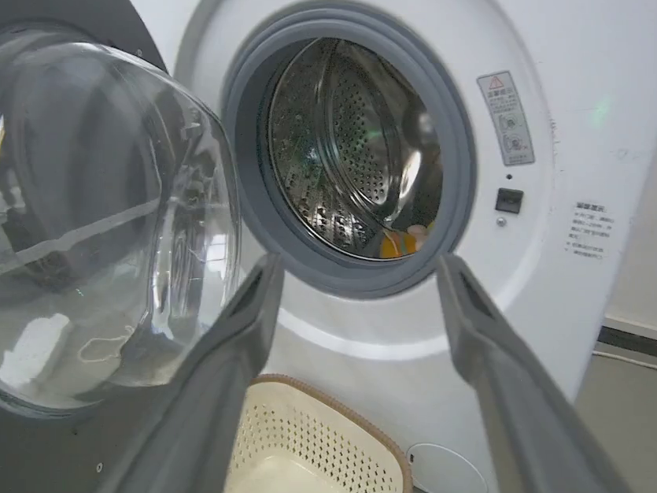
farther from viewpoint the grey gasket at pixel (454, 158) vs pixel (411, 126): pixel (411, 126)
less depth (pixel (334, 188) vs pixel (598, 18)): pixel (598, 18)
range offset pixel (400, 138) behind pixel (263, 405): 15.2 cm
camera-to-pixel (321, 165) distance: 85.4 cm
